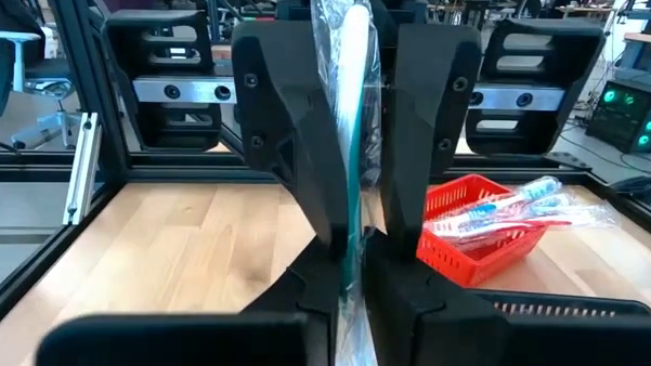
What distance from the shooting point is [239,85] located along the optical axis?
0.406 feet

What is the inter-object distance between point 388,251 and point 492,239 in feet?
1.052

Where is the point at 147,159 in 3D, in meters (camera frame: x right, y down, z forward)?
(-0.280, -0.037, 0.546)

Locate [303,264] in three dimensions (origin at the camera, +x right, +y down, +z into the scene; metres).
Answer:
(-0.005, 0.018, 0.077)

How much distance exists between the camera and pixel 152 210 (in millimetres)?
457

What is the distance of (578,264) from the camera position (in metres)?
0.395

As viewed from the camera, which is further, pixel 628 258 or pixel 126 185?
pixel 126 185

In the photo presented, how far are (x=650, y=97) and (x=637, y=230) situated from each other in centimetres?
312.5

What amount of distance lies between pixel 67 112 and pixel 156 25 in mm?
3013

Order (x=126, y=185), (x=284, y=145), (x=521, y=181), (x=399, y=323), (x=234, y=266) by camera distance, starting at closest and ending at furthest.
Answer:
(x=399, y=323) → (x=284, y=145) → (x=234, y=266) → (x=126, y=185) → (x=521, y=181)

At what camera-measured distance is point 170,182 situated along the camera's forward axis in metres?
0.520

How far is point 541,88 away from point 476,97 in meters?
0.026

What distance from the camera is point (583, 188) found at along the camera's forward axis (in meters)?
0.546

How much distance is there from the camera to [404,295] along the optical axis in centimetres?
6.7

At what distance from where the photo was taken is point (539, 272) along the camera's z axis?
1.255ft

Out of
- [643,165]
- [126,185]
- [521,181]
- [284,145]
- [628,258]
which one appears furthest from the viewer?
[643,165]

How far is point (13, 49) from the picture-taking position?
86.81 inches

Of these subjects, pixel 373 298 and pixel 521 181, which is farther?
pixel 521 181

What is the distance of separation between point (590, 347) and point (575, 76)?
14.0cm

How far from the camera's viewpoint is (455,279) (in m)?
0.348

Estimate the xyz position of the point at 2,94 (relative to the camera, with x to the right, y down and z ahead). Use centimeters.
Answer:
(-211.6, -57.8, 224.3)

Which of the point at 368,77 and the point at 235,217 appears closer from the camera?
the point at 368,77

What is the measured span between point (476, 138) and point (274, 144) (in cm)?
9.5
